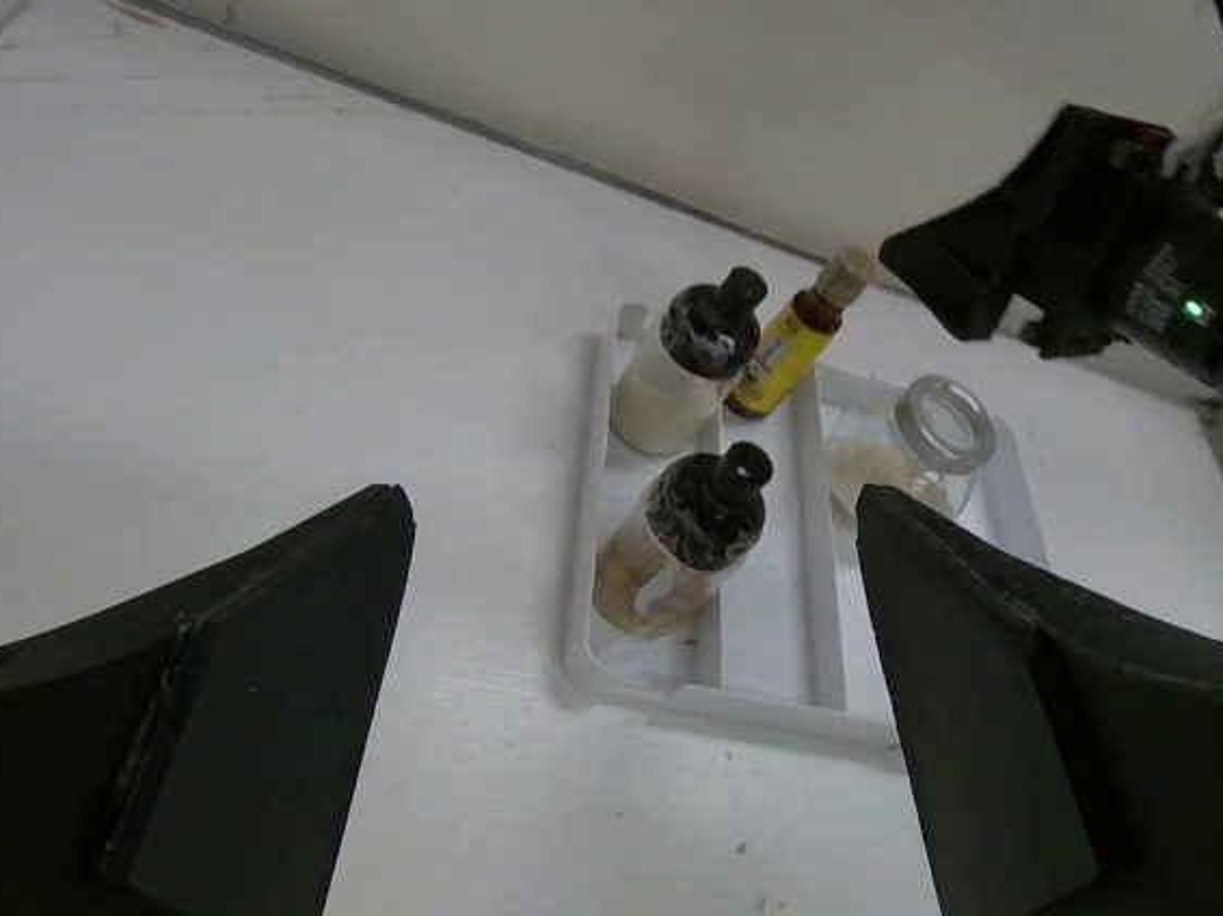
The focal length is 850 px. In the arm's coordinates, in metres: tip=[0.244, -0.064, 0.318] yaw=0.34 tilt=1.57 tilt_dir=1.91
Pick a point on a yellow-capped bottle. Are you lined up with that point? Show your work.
Yellow-capped bottle: at (804, 327)
Where the gripper would land if lowered vertically: (366, 853)
Error right in the picture: about 0.193 m
Error up in the picture: about 0.302 m
Picture right, in the arm's axes = (cos(yaw), sin(yaw)) = (cos(0.34), sin(0.34)) = (0.943, 0.333)
Picture up, in the arm's axes = (-sin(yaw), cos(yaw)) = (-0.333, 0.943)
Move = error right * picture right + error up * picture up = 0.193 * (0.943, 0.333) + 0.302 * (-0.333, 0.943) = (0.081, 0.349) m
Target = tip + move = (0.244, -0.064) + (0.081, 0.349) = (0.325, 0.285) m
Distance to move = sqrt(0.081^2 + 0.349^2) = 0.358 m
Lined up (within 0.02 m)? 0.358 >= 0.02, so no
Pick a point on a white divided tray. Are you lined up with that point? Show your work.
White divided tray: at (776, 655)
Where the gripper would land if lowered vertically: (366, 853)
Error right in the picture: about 0.215 m
Error up in the picture: about 0.125 m
Picture right, in the arm's axes = (cos(yaw), sin(yaw)) = (cos(0.34), sin(0.34)) = (0.943, 0.333)
Picture up, in the arm's axes = (-sin(yaw), cos(yaw)) = (-0.333, 0.943)
Move = error right * picture right + error up * picture up = 0.215 * (0.943, 0.333) + 0.125 * (-0.333, 0.943) = (0.161, 0.189) m
Target = tip + move = (0.244, -0.064) + (0.161, 0.189) = (0.405, 0.125) m
Distance to move = sqrt(0.161^2 + 0.189^2) = 0.248 m
Lined up (within 0.02 m)? 0.248 >= 0.02, so no
